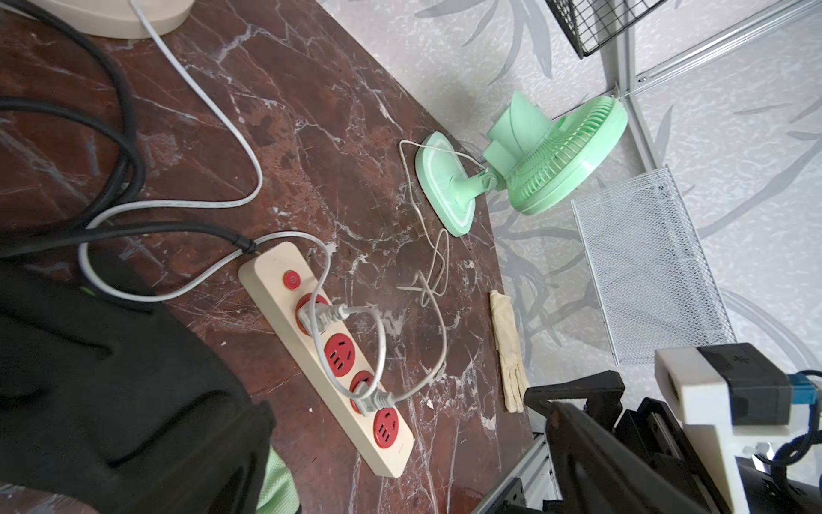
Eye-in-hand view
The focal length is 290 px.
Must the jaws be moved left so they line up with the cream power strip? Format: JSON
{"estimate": true}
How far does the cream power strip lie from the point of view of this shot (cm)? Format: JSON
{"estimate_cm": 24.7}
